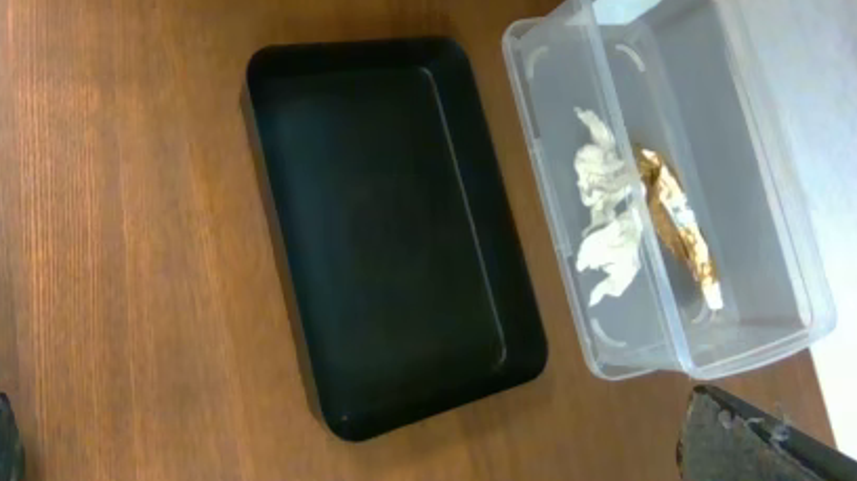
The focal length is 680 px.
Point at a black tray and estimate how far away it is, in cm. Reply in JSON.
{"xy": [412, 303], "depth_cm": 50.9}
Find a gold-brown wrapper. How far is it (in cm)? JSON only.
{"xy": [664, 196], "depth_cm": 60.3}
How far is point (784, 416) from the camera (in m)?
0.657
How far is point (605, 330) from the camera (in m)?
0.571
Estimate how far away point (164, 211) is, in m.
0.451
